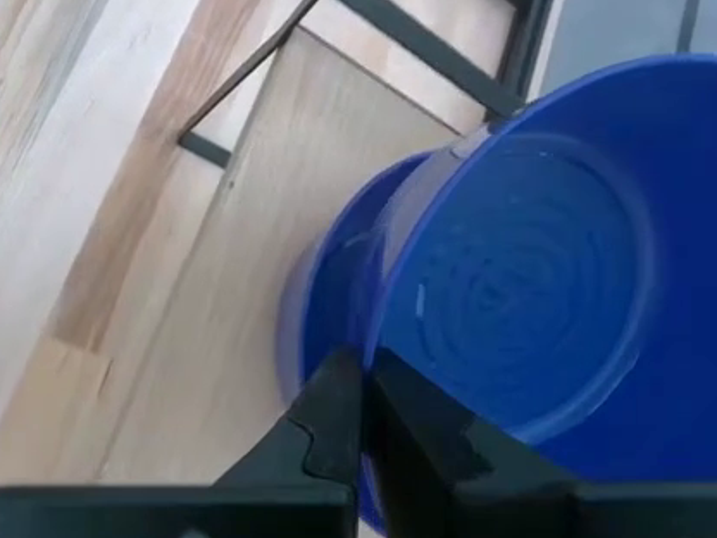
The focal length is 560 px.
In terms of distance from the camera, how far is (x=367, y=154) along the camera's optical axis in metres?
0.21

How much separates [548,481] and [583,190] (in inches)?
4.20

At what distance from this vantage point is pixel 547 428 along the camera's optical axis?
16.6 centimetres

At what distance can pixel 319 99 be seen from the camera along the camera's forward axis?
0.20 metres

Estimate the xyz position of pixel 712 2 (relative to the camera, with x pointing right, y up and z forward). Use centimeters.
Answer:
(133.6, 101.1, 224.1)

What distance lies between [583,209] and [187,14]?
0.899 ft

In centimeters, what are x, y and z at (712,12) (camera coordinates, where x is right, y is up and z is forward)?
(133.3, 97.0, 223.6)

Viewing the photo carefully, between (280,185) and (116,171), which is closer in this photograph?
(280,185)

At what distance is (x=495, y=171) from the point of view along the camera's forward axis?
0.456 feet

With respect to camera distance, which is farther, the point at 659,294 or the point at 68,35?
the point at 68,35

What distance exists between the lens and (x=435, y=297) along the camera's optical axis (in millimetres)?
144

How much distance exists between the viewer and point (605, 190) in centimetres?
15.2

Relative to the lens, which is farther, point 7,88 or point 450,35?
point 450,35

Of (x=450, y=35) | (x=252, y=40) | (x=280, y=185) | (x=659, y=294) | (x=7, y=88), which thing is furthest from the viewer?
(x=450, y=35)

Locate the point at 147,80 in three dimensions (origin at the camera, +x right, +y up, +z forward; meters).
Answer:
(-0.122, 0.109, 0.311)

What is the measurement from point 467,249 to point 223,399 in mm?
89

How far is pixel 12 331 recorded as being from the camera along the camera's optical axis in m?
0.27

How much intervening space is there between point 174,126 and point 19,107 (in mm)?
82

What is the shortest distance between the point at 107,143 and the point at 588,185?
0.25 m

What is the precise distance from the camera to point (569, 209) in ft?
0.49

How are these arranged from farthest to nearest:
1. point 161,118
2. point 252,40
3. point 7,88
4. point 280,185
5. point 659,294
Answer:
1. point 252,40
2. point 161,118
3. point 7,88
4. point 280,185
5. point 659,294

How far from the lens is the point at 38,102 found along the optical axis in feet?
0.92
